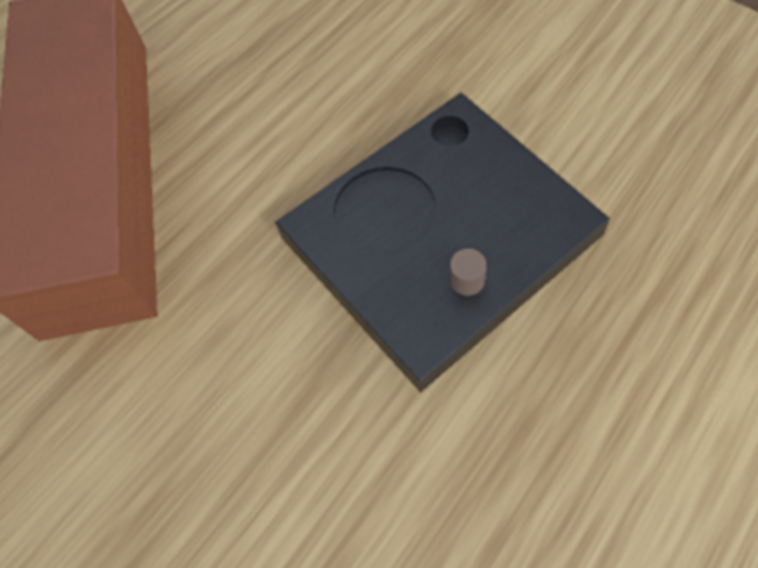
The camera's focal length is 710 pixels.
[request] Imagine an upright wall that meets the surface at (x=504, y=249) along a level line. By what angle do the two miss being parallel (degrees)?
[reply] 90°
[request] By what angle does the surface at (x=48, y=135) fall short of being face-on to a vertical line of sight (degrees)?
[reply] 0°
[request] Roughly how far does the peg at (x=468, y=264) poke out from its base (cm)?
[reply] 1.5 cm
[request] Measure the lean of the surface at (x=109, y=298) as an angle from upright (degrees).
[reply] 0°
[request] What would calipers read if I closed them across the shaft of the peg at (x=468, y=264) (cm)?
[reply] 1.5 cm
